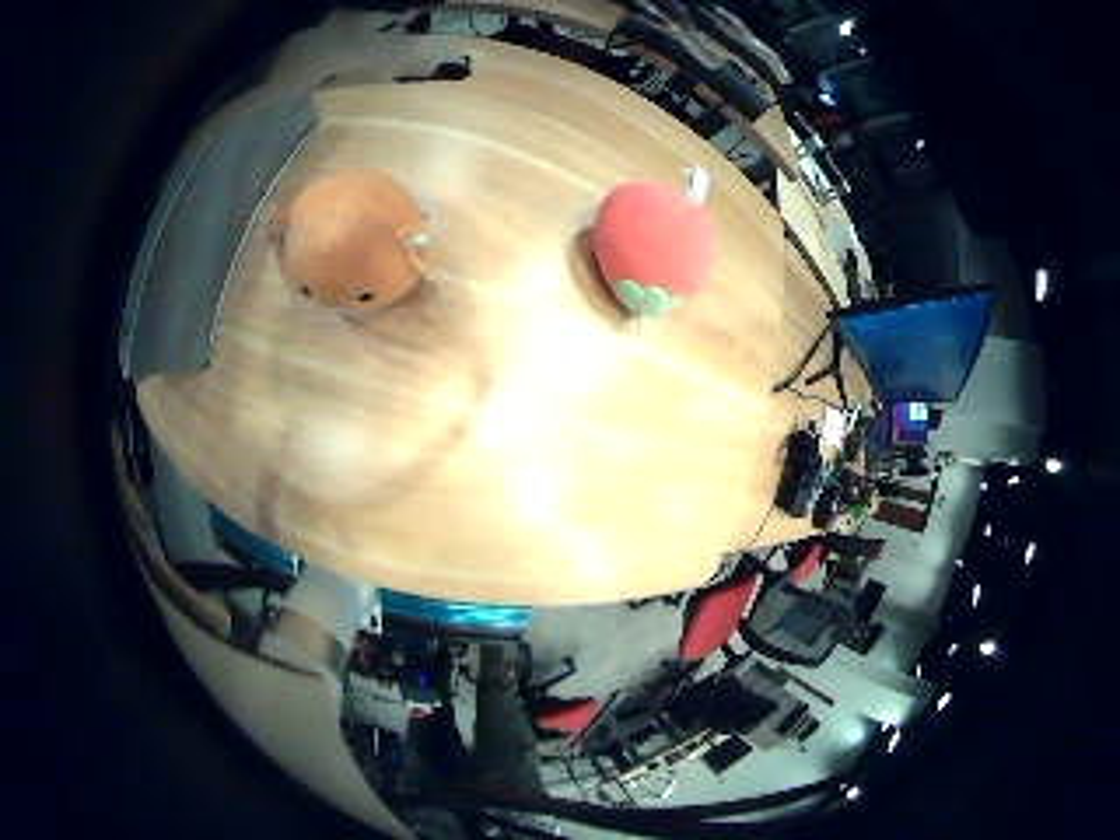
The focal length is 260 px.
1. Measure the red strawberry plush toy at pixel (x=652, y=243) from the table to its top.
Its top is 9.1 centimeters up.
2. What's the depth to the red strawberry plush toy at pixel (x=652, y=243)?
Somewhere near 19.6 centimeters.
